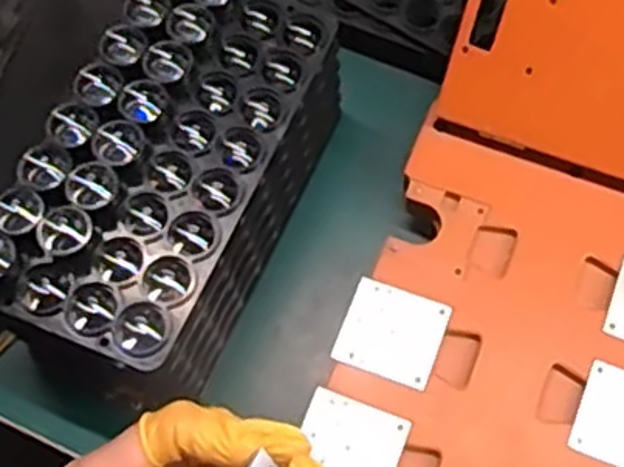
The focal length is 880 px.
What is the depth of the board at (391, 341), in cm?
43.3
